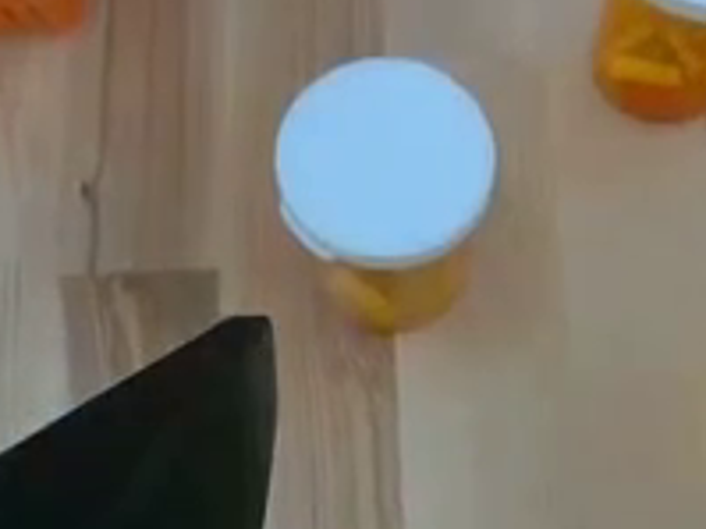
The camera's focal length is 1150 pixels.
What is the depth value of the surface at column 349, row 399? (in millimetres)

285mm.

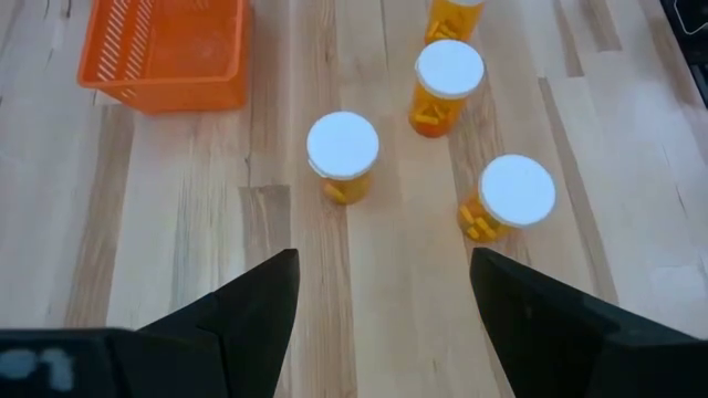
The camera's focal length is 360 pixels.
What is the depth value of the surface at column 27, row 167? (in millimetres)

286mm.

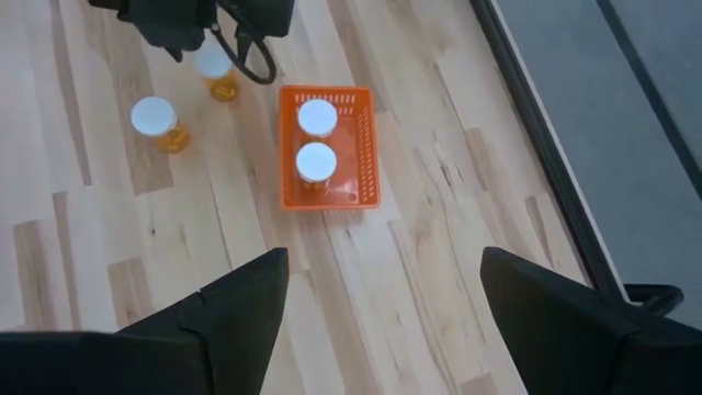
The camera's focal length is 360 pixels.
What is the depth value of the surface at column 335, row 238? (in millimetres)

447mm.

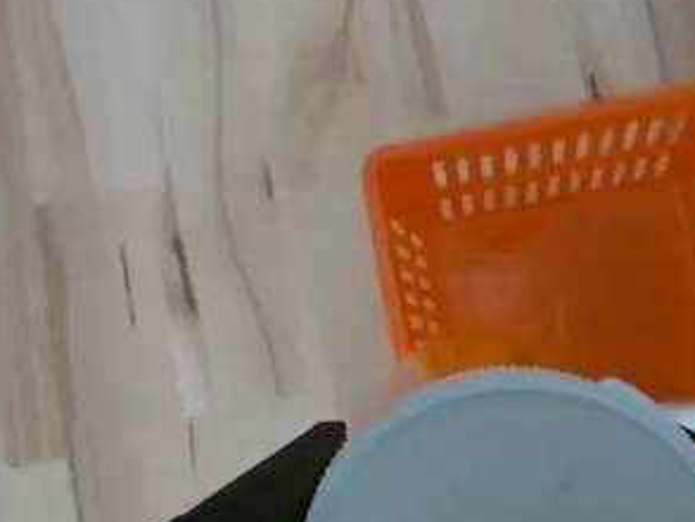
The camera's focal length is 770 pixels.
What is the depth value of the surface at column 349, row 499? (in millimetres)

74mm.

